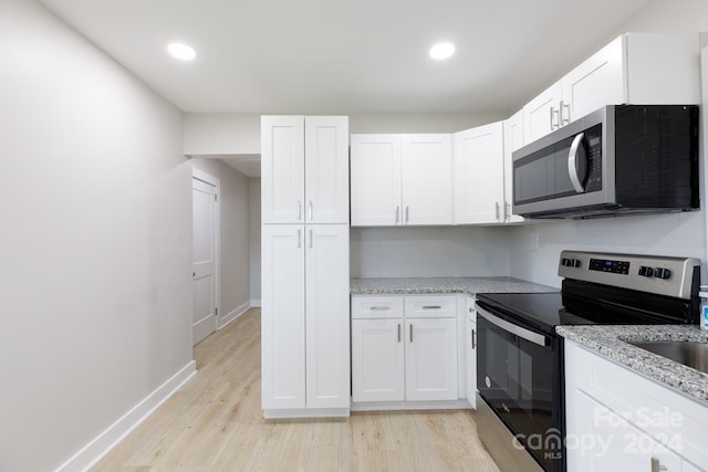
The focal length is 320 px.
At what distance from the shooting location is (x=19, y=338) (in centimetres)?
150

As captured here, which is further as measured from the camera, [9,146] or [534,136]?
[534,136]

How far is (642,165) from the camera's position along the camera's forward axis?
1344 millimetres

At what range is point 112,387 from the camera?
6.86 feet

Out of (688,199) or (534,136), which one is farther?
(534,136)

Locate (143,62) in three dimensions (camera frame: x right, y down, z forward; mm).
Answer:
(-1407, -1160, 2164)

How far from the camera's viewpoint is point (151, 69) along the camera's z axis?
2.25 metres

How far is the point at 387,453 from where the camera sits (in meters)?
1.98

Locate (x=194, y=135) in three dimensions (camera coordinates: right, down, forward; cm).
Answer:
(-149, -94, 302)

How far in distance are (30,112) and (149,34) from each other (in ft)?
2.45

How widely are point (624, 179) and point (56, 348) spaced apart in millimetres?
2806

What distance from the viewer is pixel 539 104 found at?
1955mm

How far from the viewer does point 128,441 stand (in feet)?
6.95

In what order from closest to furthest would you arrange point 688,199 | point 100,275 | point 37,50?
point 688,199 → point 37,50 → point 100,275

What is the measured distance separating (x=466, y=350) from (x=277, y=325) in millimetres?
1406

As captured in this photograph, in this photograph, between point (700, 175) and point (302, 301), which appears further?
point (302, 301)

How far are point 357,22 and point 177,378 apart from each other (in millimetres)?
3091

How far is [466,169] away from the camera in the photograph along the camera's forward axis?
261cm

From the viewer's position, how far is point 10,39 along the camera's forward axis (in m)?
1.48

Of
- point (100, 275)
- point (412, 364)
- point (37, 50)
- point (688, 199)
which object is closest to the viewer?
point (688, 199)

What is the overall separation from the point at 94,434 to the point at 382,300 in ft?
6.43

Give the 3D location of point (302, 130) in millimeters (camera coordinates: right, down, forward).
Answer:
(-371, -758, 2338)

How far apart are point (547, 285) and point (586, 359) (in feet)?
4.58
